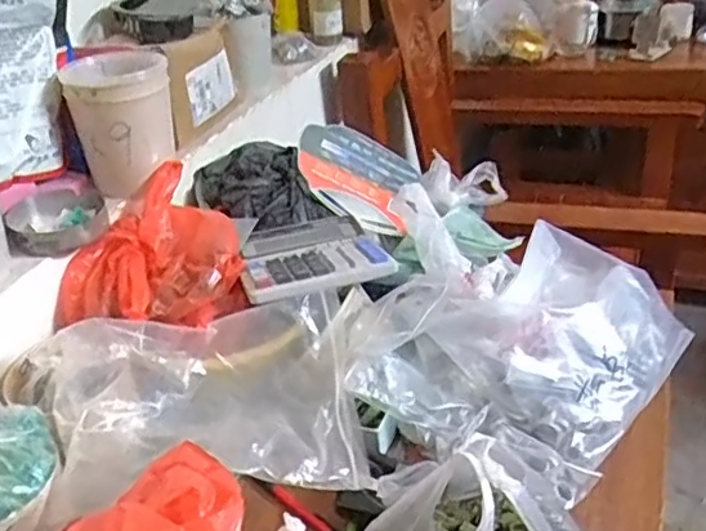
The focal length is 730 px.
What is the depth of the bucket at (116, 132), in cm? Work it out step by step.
Edges: (116, 51), (116, 199)
Real size ≈ 17.1 cm
Size in pixels = 199 - 51 = 148 px
Distance from the camera = focal length * real size / size in pixels = 730 * 17.1 / 148 = 84.3 cm
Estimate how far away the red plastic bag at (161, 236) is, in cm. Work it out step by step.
Edges: (56, 300), (248, 301)
Real size ≈ 21.0 cm
Size in pixels = sqrt((248 - 56)^2 + (301 - 300)^2) = 192 px
Distance from the camera = focal length * real size / size in pixels = 730 * 21.0 / 192 = 79.8 cm
